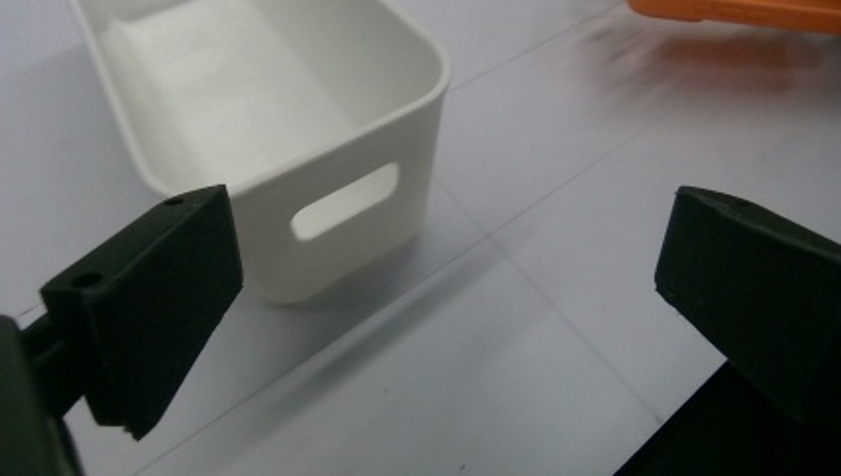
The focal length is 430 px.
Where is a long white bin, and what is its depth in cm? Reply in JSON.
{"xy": [276, 94], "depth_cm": 25.9}
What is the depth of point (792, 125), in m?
0.254
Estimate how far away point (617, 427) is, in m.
0.172
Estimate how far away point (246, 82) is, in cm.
26.3
